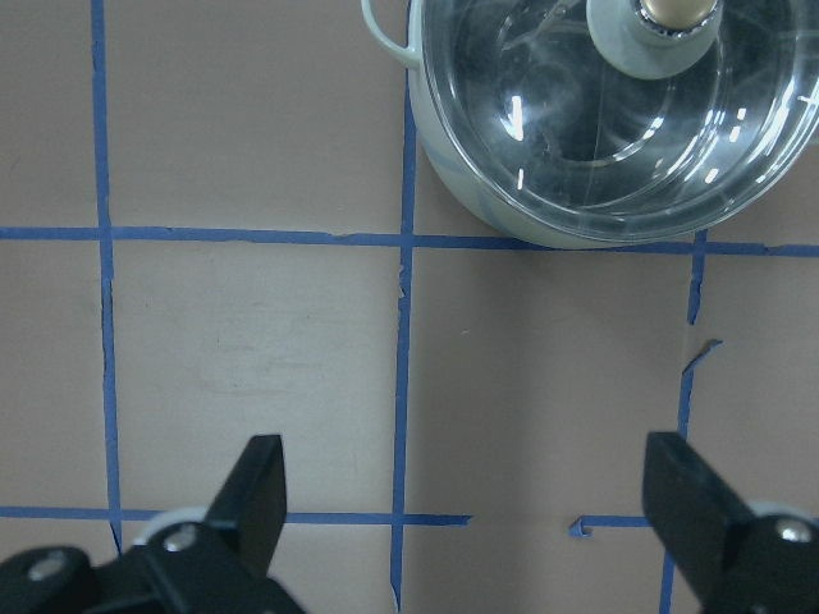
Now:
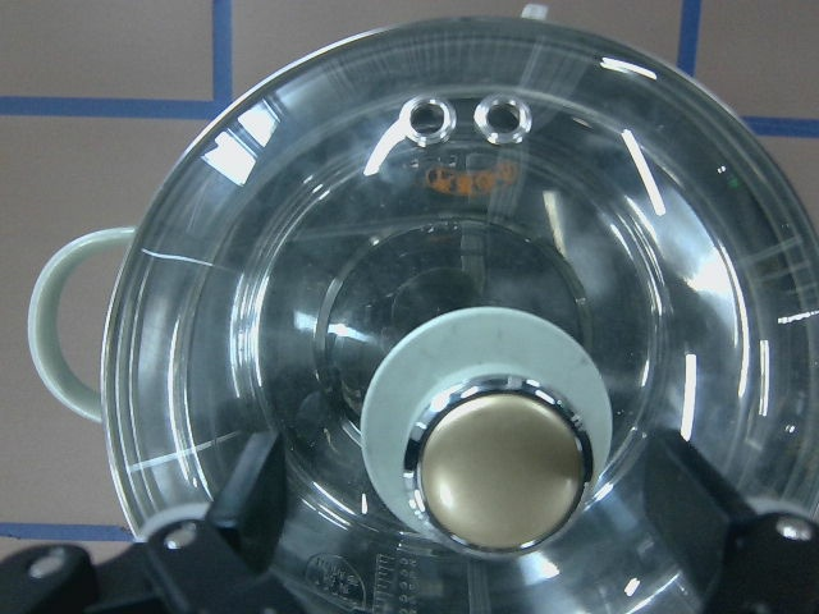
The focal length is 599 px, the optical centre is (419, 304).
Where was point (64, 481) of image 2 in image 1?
[290, 196]
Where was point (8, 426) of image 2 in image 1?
[251, 154]
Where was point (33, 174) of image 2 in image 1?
out of view
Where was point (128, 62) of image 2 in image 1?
out of view
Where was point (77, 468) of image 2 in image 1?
[299, 186]
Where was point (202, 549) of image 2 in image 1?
on the gripper
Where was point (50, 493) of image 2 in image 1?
[279, 205]
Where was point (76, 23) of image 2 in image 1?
out of view
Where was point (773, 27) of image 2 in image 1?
out of view
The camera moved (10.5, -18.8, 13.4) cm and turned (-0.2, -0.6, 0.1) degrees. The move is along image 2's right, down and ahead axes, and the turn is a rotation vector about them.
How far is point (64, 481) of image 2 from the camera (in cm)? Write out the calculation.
In image 1: (290, 196)
Lens distortion: small
Corrected for the turn = (290, 196) rotated by (0.2, 0.6, -0.1) degrees = (296, 194)
Shift in y = 194 - 481 = -287 px
Pixels from centre = 194 - 304 = -110 px
Depth = (focal length * move down - pixels from centre * move ahead) / shift = (599 * (-18.8) - (-110) * 13.4) / (-287) = (-11261.2 - (-1474)) / (-287) = -9787.2 / (-287) = 34.1 cm
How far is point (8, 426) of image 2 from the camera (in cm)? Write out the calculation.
In image 1: (251, 154)
Lens distortion: small
Corrected for the turn = (251, 154) rotated by (0.2, 0.6, -0.1) degrees = (257, 152)
Shift in y = 152 - 426 = -274 px
Pixels from centre = 152 - 304 = -152 px
Depth = (focal length * move down - pixels from centre * move ahead) / shift = (599 * (-18.8) - (-152) * 13.4) / (-274) = (-11261.2 - (-2036.8)) / (-274) = -9224.4 / (-274) = 33.7 cm
